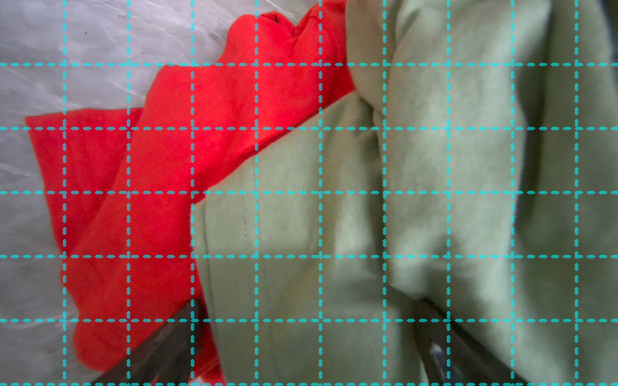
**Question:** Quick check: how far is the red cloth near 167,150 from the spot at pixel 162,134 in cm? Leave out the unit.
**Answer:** 1.1

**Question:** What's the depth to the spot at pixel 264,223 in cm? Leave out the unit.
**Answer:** 9.7

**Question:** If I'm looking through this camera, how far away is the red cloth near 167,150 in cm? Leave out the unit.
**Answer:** 11.8

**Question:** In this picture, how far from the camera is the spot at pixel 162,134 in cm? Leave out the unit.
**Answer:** 12.1

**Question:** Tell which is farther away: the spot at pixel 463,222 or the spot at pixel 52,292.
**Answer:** spot at pixel 52,292

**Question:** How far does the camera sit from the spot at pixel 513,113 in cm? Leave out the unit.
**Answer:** 6.7

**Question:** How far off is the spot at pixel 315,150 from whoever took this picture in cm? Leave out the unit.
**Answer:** 10.6

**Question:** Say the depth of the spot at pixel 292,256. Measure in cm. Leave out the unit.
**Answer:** 9.5

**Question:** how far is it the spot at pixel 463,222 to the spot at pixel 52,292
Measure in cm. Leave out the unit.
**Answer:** 18.8

